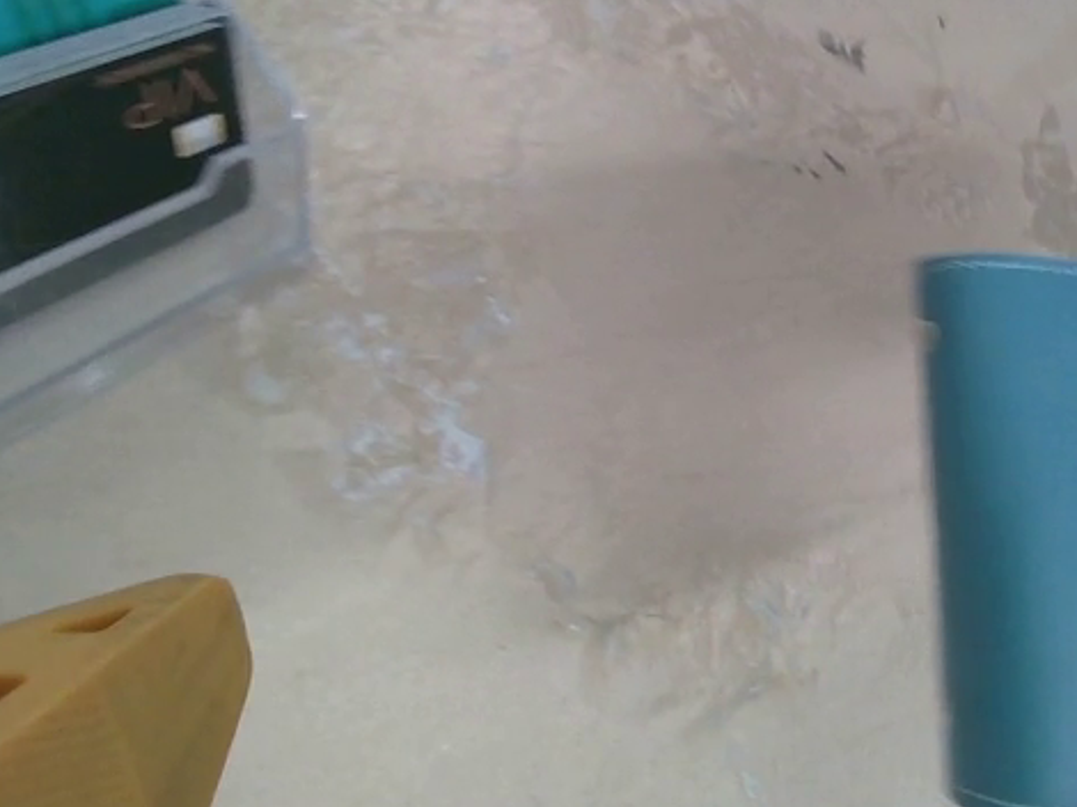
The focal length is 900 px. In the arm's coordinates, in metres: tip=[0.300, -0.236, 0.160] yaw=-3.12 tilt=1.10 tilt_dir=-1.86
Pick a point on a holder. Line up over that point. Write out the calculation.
Holder: pixel (1059, 514)
Where the gripper would land: (322, 723)
Offset right in the picture: about 0.099 m
Offset up in the picture: about 0.031 m
Picture right, in the arm's axes = (cos(yaw), sin(yaw)) = (cos(-3.12), sin(-3.12)) = (-1.000, -0.022)
Picture up, in the arm's axes = (-sin(yaw), cos(yaw)) = (0.022, -1.000)
Move = offset right * picture right + offset up * picture up = 0.099 * (-1.000, -0.022) + 0.031 * (0.022, -1.000) = (-0.098, -0.033) m
Target = tip + move = (0.300, -0.236) + (-0.098, -0.033) = (0.202, -0.269) m
Distance to move = sqrt((-0.098)^2 + (-0.033)^2) = 0.103 m
Already lined up (within 0.02 m)? 0.103 >= 0.02, so no
